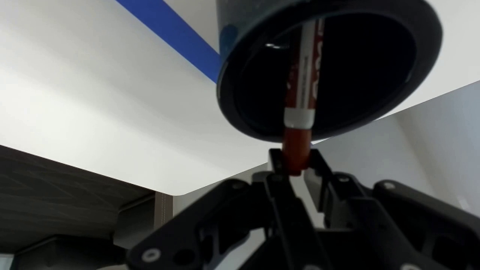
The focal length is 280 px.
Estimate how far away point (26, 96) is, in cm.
23.7
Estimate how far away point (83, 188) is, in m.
2.014
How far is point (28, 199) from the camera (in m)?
2.053
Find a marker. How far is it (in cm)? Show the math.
Position in the image: (303, 95)
Opposite edges: (286, 94), (317, 98)
Size in the image = sqrt((317 - 286)**2 + (98 - 94)**2) = 31 px
Actual size ~ 1.7 cm
Distance = focal length * actual size / size in the image = 280 * 1.7 / 31 = 15.4 cm
